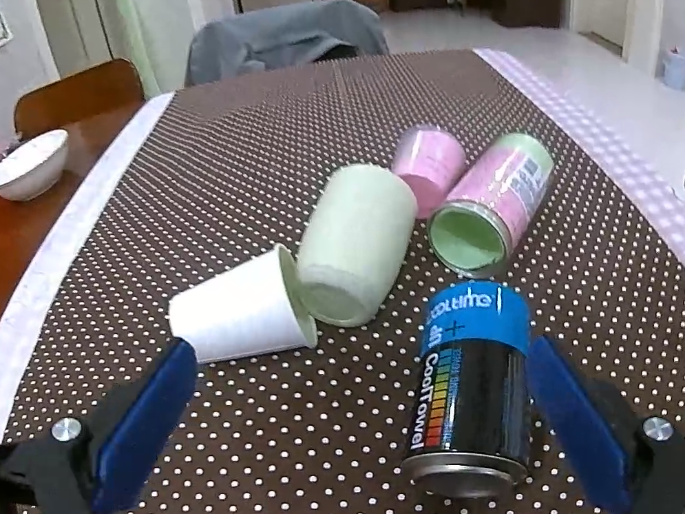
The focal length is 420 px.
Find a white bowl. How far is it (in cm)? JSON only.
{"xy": [32, 182], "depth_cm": 50.6}
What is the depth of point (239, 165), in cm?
50.6
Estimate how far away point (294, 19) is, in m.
0.963
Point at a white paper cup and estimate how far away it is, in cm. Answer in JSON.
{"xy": [250, 309], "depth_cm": 24.9}
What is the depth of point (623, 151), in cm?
44.7
